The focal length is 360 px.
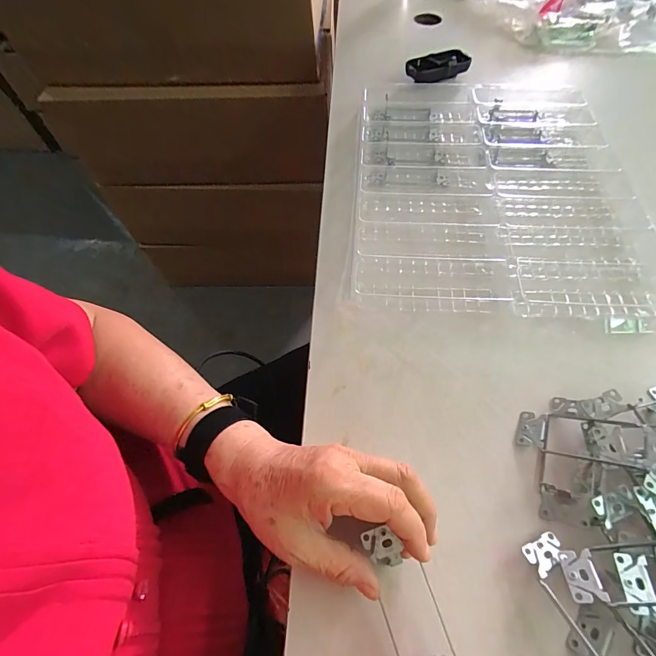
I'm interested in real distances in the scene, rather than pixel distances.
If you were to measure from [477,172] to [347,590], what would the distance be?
0.477 metres

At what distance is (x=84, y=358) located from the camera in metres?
0.296

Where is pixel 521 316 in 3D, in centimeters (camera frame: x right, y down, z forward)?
(20.4, -1.1, 36.9)

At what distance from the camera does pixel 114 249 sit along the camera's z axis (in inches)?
56.37

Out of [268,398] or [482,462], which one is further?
[268,398]

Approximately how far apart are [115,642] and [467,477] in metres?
0.254

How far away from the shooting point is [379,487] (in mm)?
235

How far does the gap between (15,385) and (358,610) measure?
0.843 ft

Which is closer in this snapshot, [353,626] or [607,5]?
[353,626]

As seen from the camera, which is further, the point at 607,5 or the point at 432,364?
the point at 607,5

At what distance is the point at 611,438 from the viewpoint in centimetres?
27.2

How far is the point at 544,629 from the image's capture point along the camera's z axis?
0.778ft

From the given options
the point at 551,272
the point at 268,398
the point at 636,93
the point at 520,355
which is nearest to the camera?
the point at 520,355

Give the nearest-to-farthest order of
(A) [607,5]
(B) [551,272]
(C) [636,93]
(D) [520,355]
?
1. (D) [520,355]
2. (B) [551,272]
3. (C) [636,93]
4. (A) [607,5]

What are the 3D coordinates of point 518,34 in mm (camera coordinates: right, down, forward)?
(372, -570, 695)

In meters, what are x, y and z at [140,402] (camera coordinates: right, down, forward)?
(-0.155, 0.063, 0.317)

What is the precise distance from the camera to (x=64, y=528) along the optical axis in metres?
0.195

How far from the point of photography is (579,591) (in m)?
0.224

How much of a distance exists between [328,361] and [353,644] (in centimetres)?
21.8

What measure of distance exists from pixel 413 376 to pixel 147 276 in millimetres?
1347

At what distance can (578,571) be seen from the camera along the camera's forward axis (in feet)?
0.764

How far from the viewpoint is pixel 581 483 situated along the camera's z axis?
0.916ft

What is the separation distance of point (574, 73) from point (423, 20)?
0.319 metres
